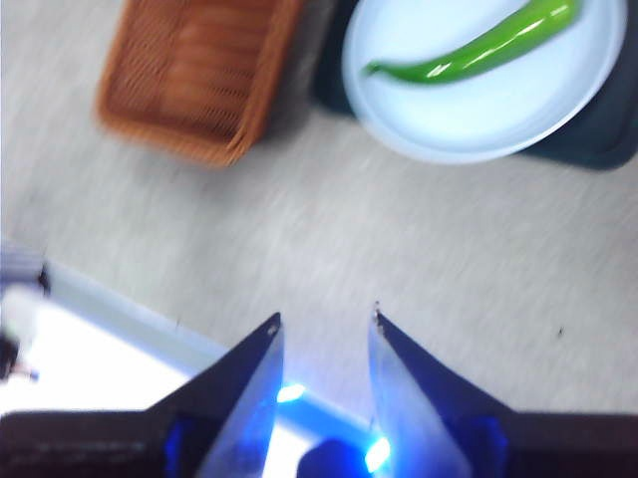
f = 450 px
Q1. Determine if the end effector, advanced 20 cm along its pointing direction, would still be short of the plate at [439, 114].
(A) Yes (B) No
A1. A

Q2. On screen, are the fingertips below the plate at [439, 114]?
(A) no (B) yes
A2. B

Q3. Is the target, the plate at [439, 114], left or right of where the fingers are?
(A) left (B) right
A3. B

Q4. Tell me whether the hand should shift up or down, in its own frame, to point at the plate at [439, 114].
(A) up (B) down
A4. A

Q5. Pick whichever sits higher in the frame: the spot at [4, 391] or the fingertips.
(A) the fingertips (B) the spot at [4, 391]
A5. A

